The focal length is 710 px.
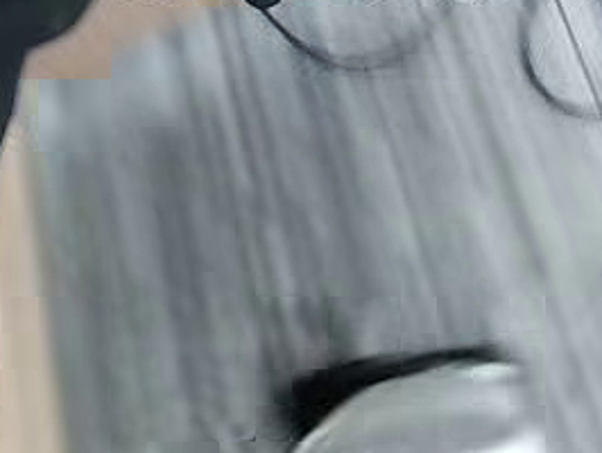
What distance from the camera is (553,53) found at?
0.638 m

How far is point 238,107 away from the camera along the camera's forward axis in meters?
0.669

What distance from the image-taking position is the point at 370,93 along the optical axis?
65.3 cm

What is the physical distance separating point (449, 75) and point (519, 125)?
0.074 m

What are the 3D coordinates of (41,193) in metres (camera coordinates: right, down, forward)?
(-0.252, -0.031, 0.672)

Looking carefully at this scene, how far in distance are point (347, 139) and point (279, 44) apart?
0.389 ft

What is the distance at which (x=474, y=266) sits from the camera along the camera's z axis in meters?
0.610

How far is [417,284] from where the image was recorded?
61.2 centimetres

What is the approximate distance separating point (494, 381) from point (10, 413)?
38.0cm

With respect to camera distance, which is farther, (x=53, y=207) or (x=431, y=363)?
(x=53, y=207)

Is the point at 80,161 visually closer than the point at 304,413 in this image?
No

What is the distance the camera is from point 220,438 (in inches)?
23.86

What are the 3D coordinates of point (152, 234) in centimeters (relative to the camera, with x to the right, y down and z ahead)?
(-13.7, 0.8, 65.2)

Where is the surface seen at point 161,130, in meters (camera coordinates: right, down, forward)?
(-0.135, -0.092, 0.674)

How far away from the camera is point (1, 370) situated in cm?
57.6

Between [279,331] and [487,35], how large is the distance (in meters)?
0.322

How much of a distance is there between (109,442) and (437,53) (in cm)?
44.7

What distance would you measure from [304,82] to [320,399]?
0.921ft

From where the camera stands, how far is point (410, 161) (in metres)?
0.635

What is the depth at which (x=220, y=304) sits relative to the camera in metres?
0.630
